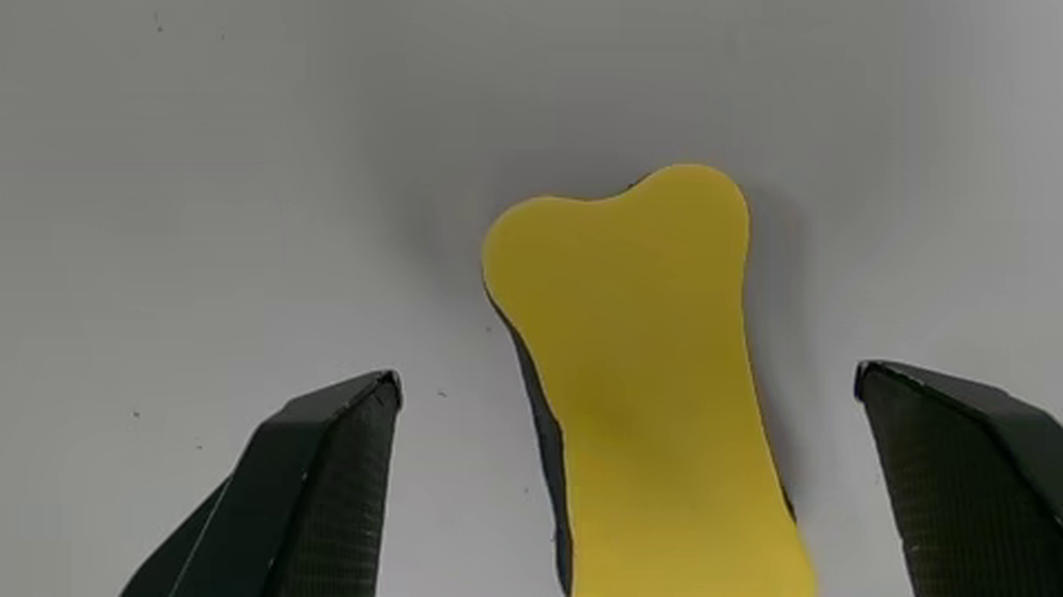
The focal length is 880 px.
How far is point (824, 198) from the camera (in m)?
0.125
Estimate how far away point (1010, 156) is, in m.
0.128
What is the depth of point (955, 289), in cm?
13.0
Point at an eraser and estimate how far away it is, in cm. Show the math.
Position in the image: (649, 416)
Endpoints: (540, 449), (758, 398)
Size in the image = √((758 − 540)² + (449 − 398)²) = 224 px
Real size ≈ 3.2 cm
Distance from the camera = focal length × real size ÷ size in the image = 880 × 3.2 ÷ 224 = 12.6 cm
